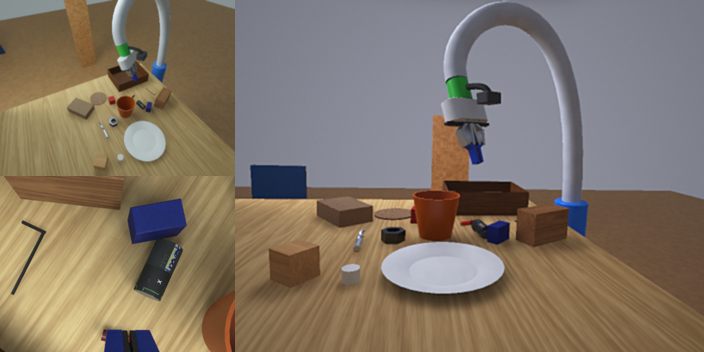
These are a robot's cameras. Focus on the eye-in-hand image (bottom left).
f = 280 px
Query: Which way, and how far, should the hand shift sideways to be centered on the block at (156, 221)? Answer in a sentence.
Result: The off-center distance of the block at (156, 221) from the gripper centerline is 0.033 m right.
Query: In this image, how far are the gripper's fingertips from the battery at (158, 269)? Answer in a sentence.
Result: From the fingertips, the distance to the battery at (158, 269) comes to 0.128 m.
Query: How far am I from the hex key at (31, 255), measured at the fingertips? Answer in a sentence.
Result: Measured from the fingertips, the hex key at (31, 255) is 0.171 m away.
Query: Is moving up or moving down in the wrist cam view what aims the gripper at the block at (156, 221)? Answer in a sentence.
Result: In the camera picture, the jaws need to travel toward the block at (156, 221) by going up.
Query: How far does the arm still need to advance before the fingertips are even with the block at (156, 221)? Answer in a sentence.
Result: In the gripper's forward direction, the gap from the tips to the block at (156, 221) measures 0.132 m.
